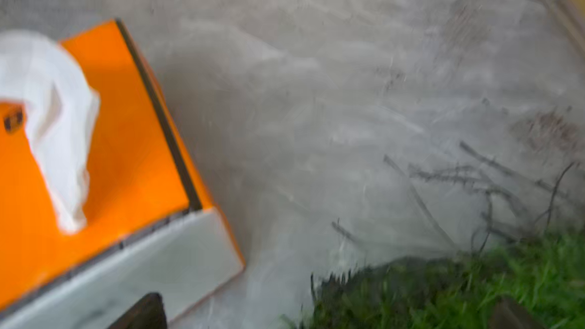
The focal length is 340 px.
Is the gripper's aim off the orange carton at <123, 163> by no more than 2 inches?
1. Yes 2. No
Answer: 2
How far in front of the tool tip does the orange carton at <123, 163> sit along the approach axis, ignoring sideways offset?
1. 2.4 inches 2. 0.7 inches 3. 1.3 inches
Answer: 1
